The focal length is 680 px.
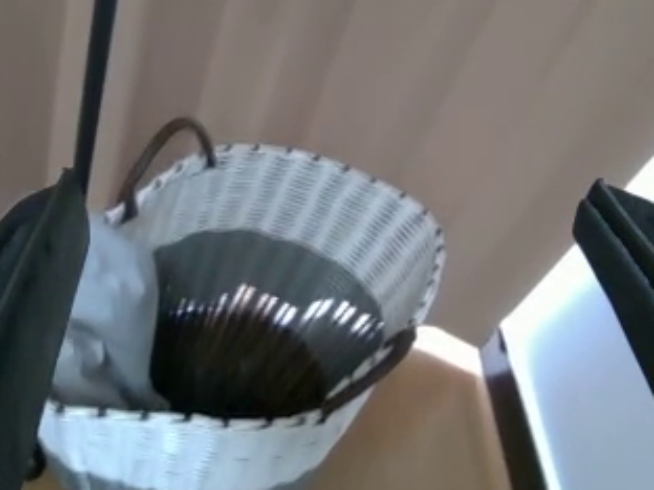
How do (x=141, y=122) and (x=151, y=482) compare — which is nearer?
(x=151, y=482)

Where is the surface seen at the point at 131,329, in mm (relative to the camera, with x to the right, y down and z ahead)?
(-189, 82, 646)

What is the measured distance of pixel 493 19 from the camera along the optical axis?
899 mm

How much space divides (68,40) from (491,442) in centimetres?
101.0

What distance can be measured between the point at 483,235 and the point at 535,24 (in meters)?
0.408

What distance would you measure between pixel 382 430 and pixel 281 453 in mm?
625

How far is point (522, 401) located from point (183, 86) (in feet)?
2.727

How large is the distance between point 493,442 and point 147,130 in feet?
2.794

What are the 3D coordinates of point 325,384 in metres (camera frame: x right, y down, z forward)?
(-0.002, 0.210, 1.024)

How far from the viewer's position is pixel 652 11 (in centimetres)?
91.3

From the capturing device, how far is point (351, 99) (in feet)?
3.172

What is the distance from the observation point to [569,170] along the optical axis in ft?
3.663

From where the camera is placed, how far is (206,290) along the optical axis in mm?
1002

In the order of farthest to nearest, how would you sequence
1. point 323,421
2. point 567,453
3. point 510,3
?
point 567,453
point 510,3
point 323,421

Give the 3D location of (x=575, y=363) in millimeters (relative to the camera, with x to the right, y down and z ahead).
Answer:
(423, 202, 1180)

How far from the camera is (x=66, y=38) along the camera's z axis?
0.881m

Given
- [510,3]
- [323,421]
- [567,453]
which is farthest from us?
[567,453]

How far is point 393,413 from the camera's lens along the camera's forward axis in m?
1.255

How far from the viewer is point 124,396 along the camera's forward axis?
26.97 inches

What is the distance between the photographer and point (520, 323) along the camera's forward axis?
1342mm

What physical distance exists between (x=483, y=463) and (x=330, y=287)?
0.500 m

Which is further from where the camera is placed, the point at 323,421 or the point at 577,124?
the point at 577,124

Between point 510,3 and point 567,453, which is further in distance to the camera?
point 567,453
